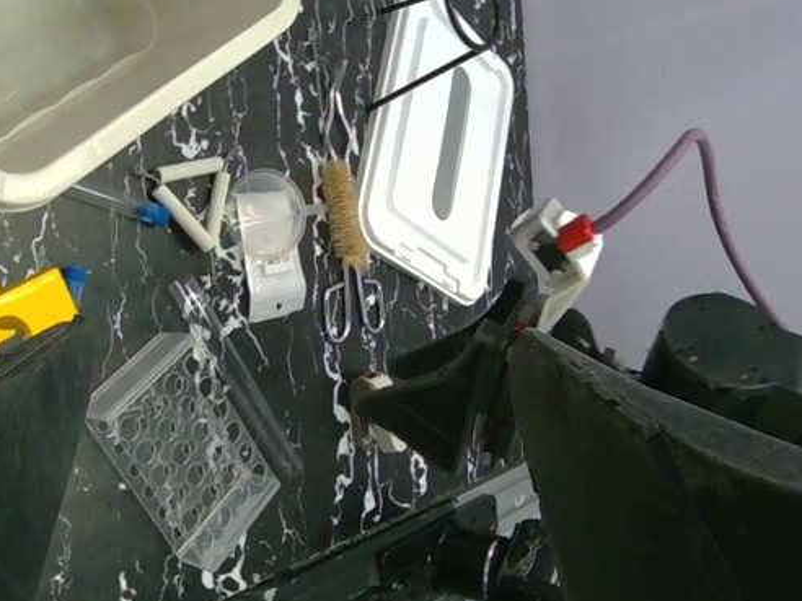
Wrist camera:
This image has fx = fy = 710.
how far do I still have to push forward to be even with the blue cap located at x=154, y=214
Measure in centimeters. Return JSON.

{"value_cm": 22.3}

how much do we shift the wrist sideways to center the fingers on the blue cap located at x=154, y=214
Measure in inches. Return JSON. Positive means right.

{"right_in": -3.8}

